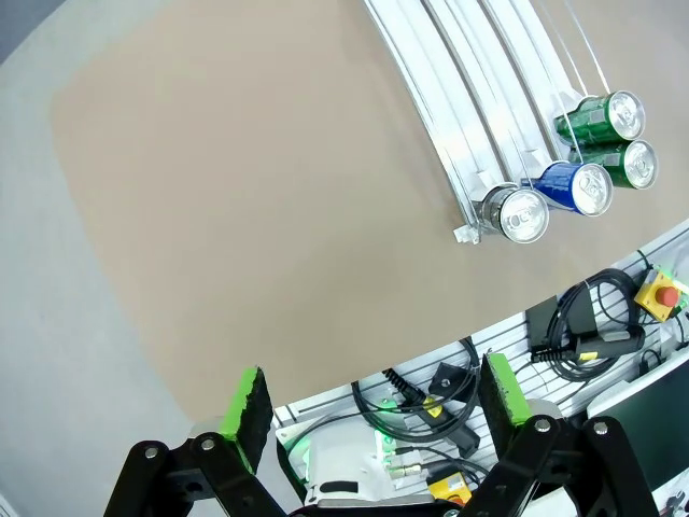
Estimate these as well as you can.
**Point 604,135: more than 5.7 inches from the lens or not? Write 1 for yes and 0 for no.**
1

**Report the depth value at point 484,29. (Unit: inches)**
16.2 inches.

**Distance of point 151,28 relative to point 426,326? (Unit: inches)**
22.2 inches.

